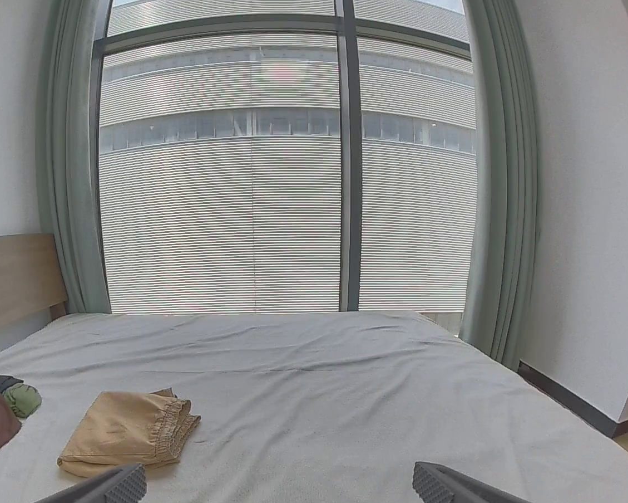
Question: Using depth, how far is the point at column 174, row 87 from the point at column 304, row 66? Reply in plain English.
Answer: About 0.74 metres, straight-line.

Question: How far back is the point at column 174, row 87 relative to the point at column 114, row 353, as seen by the camera? Reply in plain English.
Answer: The point at column 174, row 87 is farther by 0.66 metres.

Question: How far is the point at column 309, row 61 to the point at column 114, row 353? Reply in plain English.
Answer: The distance is about 1.77 metres.

Question: If I'm looking through this camera, how far away is the point at column 283, row 57? Reply in plain English.
Answer: Looks like 1.56 metres.

